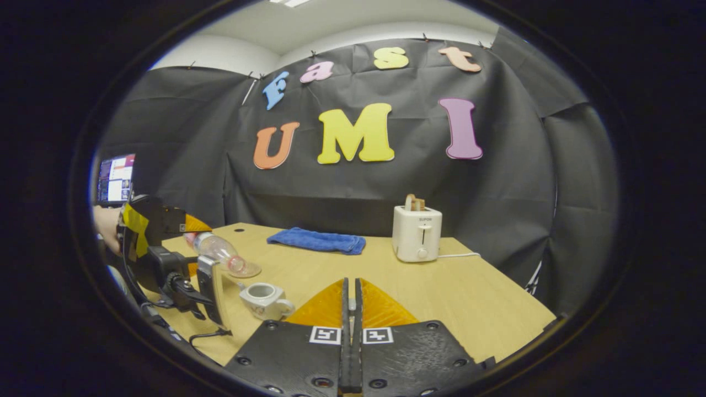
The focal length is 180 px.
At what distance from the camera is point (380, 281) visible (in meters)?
0.377

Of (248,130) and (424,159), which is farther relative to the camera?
(248,130)

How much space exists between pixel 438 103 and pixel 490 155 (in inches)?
12.80

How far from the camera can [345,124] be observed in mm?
757

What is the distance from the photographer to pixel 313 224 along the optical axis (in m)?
0.814

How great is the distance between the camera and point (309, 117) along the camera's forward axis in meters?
0.829

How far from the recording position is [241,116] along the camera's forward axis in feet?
3.369

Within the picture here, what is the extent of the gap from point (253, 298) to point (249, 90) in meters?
1.733

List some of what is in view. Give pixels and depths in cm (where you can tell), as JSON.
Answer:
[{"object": "white toaster", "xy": [417, 234], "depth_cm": 45.9}, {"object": "monitor", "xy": [115, 179]}, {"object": "blue cloth", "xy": [317, 241], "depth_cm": 63.6}, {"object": "bottle", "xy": [220, 251]}, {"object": "teapot", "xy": [265, 298], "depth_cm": 19.7}]

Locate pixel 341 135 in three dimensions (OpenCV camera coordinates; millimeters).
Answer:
(-64, -354, 764)

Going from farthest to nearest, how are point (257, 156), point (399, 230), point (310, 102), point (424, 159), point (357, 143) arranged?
point (257, 156) > point (310, 102) > point (357, 143) > point (424, 159) > point (399, 230)

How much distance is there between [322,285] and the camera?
352mm

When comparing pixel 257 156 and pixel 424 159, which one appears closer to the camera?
pixel 424 159

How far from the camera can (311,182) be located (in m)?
0.810

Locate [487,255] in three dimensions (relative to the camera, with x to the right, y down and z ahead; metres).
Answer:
(0.563, 0.253, 0.558)

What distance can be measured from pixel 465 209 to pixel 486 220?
0.113 metres

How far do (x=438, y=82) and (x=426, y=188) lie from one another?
596mm

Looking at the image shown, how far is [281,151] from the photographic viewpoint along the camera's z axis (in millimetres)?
876
